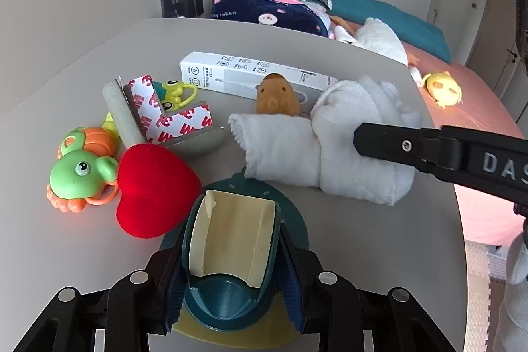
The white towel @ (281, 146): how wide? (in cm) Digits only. 4.3
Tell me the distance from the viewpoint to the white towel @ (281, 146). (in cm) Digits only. 13.2
